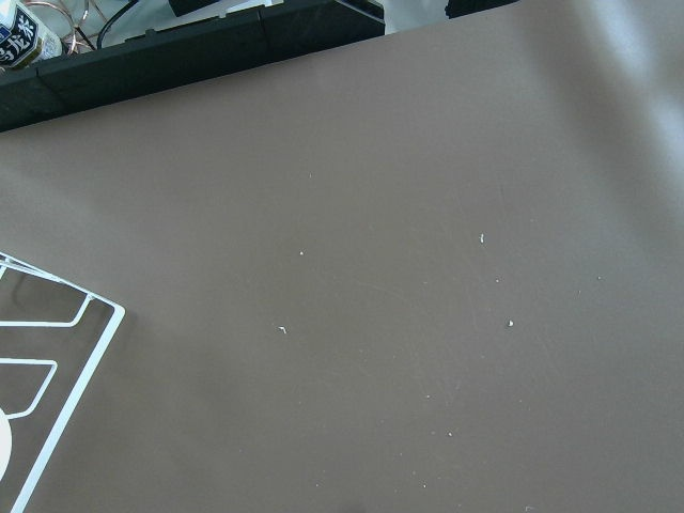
Does the gap between the lens and pixel column 476, row 20 exceed 90 centimetres? No
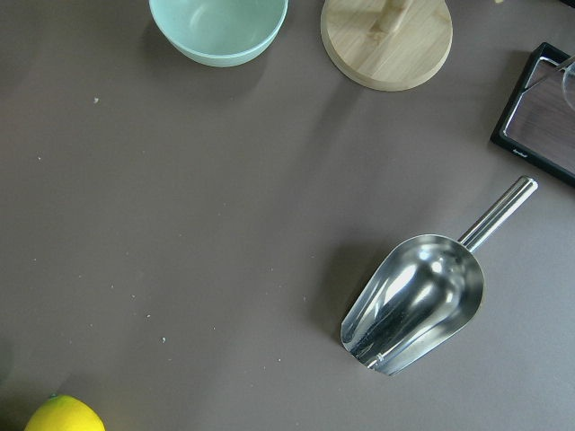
Does the gap between the lens and pixel column 460, row 199 exceed 30 centimetres? Yes
